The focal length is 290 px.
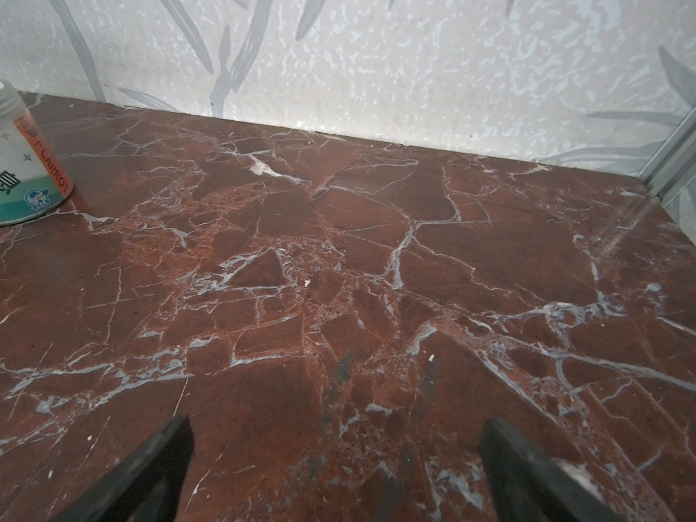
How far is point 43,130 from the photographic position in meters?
0.355

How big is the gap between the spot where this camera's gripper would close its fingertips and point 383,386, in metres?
0.094

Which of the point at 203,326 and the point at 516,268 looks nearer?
the point at 203,326

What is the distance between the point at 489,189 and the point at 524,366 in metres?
0.198

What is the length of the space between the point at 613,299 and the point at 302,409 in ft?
0.832

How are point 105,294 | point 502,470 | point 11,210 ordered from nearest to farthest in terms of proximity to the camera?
point 502,470
point 105,294
point 11,210

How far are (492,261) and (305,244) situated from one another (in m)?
0.163

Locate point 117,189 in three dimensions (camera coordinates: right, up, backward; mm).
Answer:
(-236, 68, -287)

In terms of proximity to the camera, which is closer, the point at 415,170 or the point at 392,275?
the point at 392,275

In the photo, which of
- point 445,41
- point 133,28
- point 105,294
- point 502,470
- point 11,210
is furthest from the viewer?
point 133,28

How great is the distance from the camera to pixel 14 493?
0.131 metres

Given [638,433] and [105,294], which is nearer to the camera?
[638,433]

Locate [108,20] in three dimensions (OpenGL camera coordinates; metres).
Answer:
(-0.328, 0.308, -0.385)

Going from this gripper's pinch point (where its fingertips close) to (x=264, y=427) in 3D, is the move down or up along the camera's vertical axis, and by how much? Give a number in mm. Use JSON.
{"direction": "down", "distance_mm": 36}

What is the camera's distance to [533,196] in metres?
0.331

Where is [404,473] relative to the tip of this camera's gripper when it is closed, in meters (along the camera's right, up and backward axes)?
(0.035, -0.052, -0.059)

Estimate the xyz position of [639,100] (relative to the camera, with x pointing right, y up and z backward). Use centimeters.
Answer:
(33.4, 17.2, -35.9)

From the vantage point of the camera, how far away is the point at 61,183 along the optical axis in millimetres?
264

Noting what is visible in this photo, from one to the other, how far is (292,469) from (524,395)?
0.144 m

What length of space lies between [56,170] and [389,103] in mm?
375

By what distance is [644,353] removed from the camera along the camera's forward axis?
213 millimetres

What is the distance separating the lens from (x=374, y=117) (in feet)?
1.363

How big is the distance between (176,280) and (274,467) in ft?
0.482

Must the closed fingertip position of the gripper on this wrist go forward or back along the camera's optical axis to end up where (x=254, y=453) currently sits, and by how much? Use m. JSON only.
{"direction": "forward", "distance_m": 0.058}

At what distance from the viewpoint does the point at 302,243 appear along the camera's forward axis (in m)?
0.257

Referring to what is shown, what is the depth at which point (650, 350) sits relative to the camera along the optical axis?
21.5 centimetres

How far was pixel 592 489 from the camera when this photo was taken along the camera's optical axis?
15.7cm
